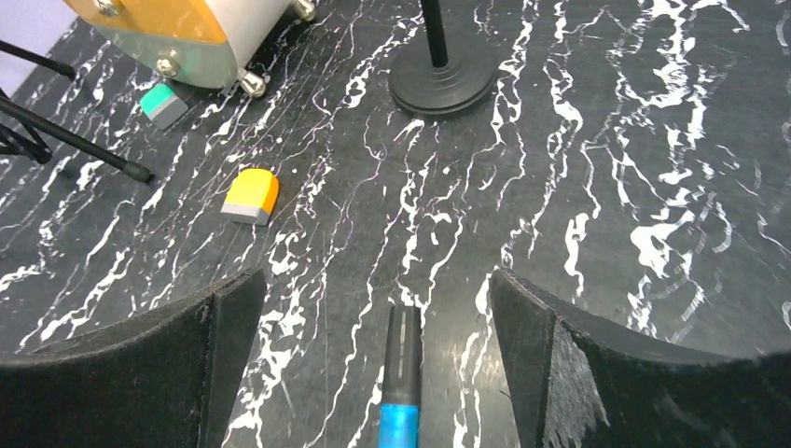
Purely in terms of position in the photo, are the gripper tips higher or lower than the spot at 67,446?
higher
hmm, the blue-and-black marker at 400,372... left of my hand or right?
right
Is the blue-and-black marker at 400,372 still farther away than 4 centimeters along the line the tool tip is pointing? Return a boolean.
false
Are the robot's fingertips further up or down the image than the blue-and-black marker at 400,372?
up
